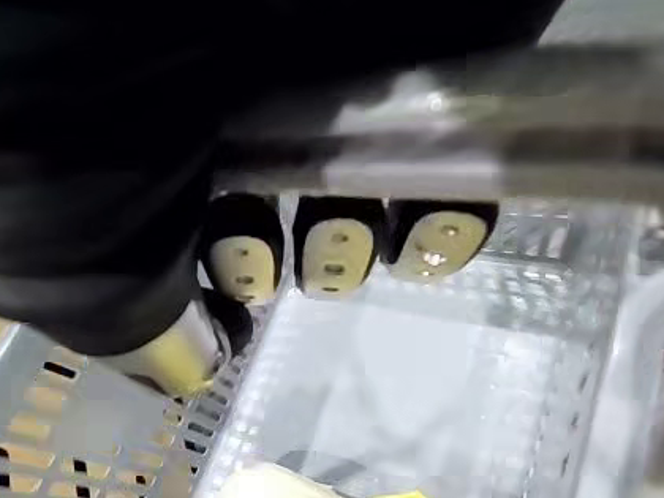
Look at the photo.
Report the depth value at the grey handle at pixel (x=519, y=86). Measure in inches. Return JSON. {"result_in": 2.2}
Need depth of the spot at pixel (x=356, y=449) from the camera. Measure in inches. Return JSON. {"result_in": 12.9}
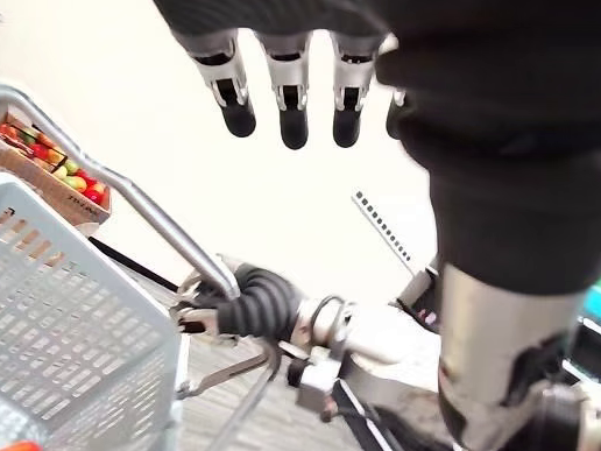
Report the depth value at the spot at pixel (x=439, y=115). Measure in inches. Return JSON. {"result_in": 2.7}
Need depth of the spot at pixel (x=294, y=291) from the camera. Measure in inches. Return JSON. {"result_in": 11.1}
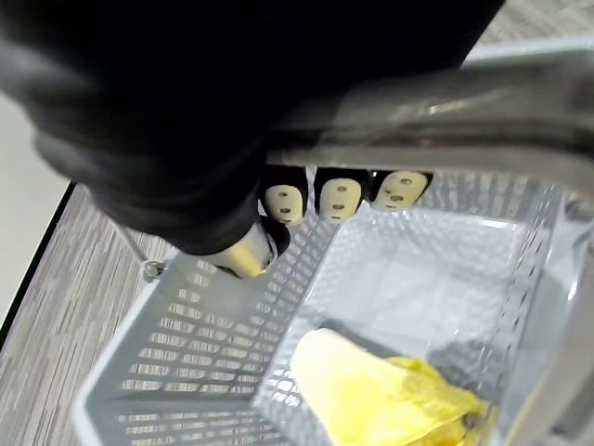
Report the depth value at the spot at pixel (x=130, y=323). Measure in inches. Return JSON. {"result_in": 8.0}
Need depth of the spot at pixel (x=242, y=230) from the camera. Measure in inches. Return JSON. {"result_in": 3.4}
